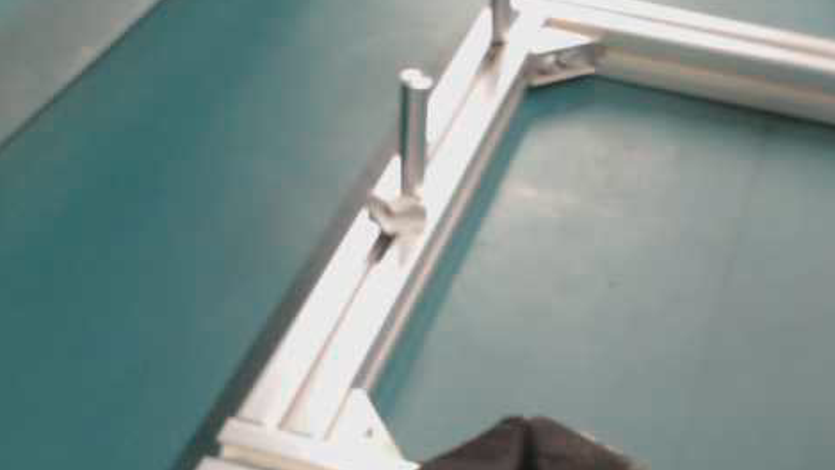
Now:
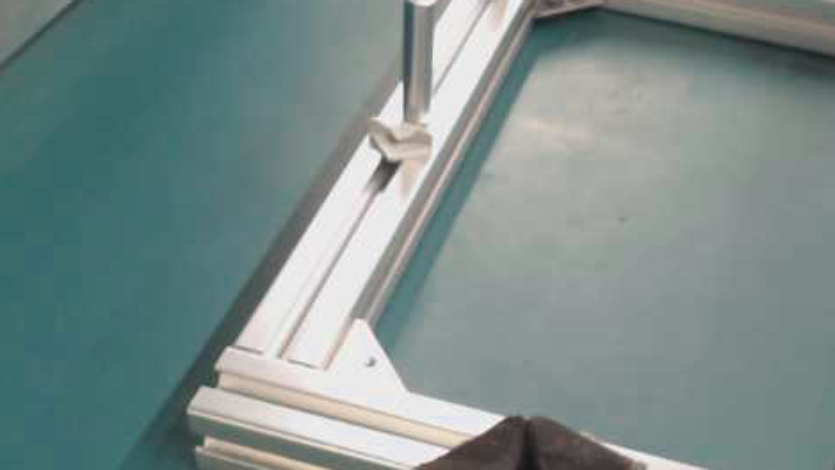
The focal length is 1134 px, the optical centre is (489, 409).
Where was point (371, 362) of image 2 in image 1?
[368, 432]
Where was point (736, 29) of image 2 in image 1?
[722, 96]
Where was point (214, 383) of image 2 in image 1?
[216, 454]
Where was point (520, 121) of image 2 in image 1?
[513, 190]
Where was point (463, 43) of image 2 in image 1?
[458, 114]
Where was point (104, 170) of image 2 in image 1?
[111, 240]
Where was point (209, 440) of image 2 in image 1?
out of view
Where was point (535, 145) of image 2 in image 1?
[527, 213]
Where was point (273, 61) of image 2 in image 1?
[275, 131]
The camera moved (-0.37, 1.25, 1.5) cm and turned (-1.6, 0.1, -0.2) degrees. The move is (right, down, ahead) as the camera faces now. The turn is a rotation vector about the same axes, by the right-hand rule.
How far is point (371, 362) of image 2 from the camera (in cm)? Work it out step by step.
Match in image 1: (368, 432)
Lens distortion: small
With the camera's turn undone = (368, 432) rotated by (1.6, -0.1, 0.2) degrees = (366, 400)
Disparity in y = 400 - 362 = 38 px
Pixels from centre = 400 - 409 = -9 px
Depth = (focal length · move down - pixels from centre · move ahead) / disparity = (1134 · 1.25 - (-9) · 1.5) / 38 = (1417.5 - (-13.5)) / 38 = 1431 / 38 = 37.7 cm
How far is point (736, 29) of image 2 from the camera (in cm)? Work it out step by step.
Match in image 1: (722, 96)
Lens distortion: small
With the camera's turn undone = (722, 96) rotated by (1.6, -0.1, 0.2) degrees = (723, 63)
Disparity in y = 63 - 29 = 34 px
Pixels from centre = 63 - 409 = -346 px
Depth = (focal length · move down - pixels from centre · move ahead) / disparity = (1134 · 1.25 - (-346) · 1.5) / 34 = (1417.5 - (-519)) / 34 = 1936.5 / 34 = 57.0 cm
